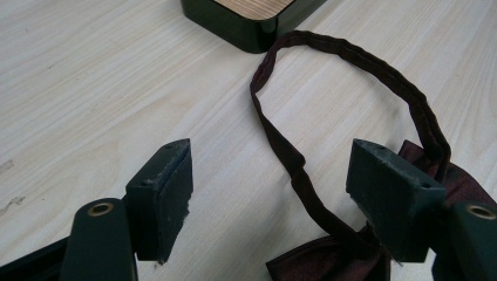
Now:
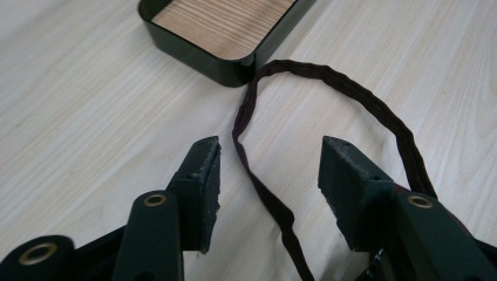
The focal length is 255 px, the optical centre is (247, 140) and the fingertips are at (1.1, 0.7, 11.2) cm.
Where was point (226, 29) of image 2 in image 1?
[251, 4]
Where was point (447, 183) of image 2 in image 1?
[459, 152]
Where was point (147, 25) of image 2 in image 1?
out of view
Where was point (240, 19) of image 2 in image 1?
out of view
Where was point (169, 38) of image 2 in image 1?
[199, 0]
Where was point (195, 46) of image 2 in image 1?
[222, 7]
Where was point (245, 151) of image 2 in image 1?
[261, 106]
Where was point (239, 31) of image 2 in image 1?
[263, 7]
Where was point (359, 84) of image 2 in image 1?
[374, 56]
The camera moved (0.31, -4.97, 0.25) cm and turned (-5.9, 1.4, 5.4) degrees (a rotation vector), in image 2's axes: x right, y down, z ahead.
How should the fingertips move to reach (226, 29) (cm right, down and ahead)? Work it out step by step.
In image 1: (251, 4)
Lens distortion: small
With the camera's turn undone = (251, 4) rotated by (5.9, -1.4, -5.4) degrees = (230, -31)
Parallax in y = -31 − 29 = -60 px
Pixels from centre = -31 − 140 = -171 px
Depth = (focal length × move down − pixels from centre × move ahead) ÷ parallax = (255 × (-4.97) − (-171) × 0.25) ÷ (-60) = (-1267.35 − (-42.75)) ÷ (-60) = -1224.6 ÷ (-60) = 20.4 cm
Right of the camera = (x − centre x) × depth ÷ focal length = (226 − 247) × 20.4 ÷ 255 = -1.7 cm
Down from the camera = (y − centre y) × depth ÷ focal length = (29 − 140) × 20.4 ÷ 255 = -8.9 cm
Offset = (right, down, depth) − fingertips = (-1.7, -8.9, 20.4) − (1.1, 0.7, 11.2) = (-2.8, -9.6, 9.2) cm
If I closed now, would that point be between the fingertips? no
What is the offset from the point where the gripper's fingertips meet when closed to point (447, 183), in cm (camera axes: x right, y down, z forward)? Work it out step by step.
In image 1: (459, 152)
Lens distortion: small
With the camera's turn undone = (459, 152) rotated by (5.9, -1.4, -5.4) degrees = (449, 106)
Parallax in y = 106 − 183 = -77 px
Pixels from centre = 106 − 140 = -34 px
Depth = (focal length × move down − pixels from centre × move ahead) ÷ parallax = (255 × (-4.97) − (-34) × 0.25) ÷ (-77) = (-1267.35 − (-8.5)) ÷ (-77) = -1258.85 ÷ (-77) = 16.3 cm
Right of the camera = (x − centre x) × depth ÷ focal length = (447 − 247) × 16.3 ÷ 255 = 12.8 cm
Down from the camera = (y − centre y) × depth ÷ focal length = (183 − 140) × 16.3 ÷ 255 = 2.7 cm
Offset = (right, down, depth) − fingertips = (12.8, 2.7, 16.3) − (1.1, 0.7, 11.2) = (11.7, 2.0, 5.1) cm
If I closed now, would that point be between the fingertips? no
